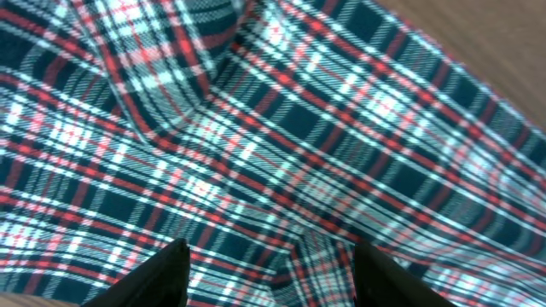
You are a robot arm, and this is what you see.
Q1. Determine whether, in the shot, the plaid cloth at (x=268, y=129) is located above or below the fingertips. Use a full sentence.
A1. In the shot, the plaid cloth at (x=268, y=129) is above the fingertips.

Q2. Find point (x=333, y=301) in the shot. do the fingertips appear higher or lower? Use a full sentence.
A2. The fingertips are higher in the shot.

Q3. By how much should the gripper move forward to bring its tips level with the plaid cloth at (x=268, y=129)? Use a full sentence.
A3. In the gripper's forward direction, the gap from the tips to the plaid cloth at (x=268, y=129) measures 0.099 m.

